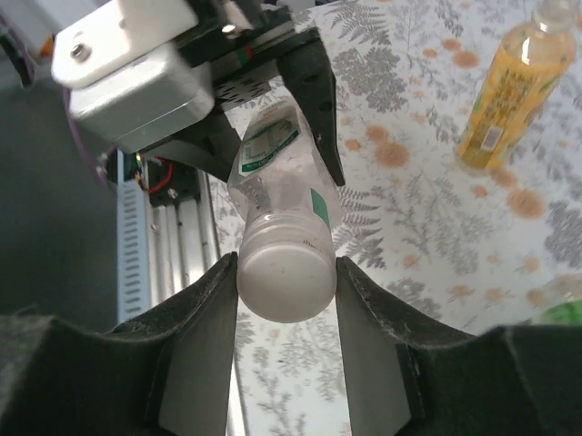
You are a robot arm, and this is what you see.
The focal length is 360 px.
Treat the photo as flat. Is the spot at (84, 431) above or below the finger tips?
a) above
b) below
b) below
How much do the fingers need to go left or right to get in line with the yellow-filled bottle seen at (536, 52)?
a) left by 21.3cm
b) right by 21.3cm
b) right by 21.3cm
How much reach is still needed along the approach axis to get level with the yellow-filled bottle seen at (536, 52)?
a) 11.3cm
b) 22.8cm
b) 22.8cm
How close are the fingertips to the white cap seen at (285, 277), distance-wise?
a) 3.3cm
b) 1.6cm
b) 1.6cm
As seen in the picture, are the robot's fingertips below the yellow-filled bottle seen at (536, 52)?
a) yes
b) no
a) yes
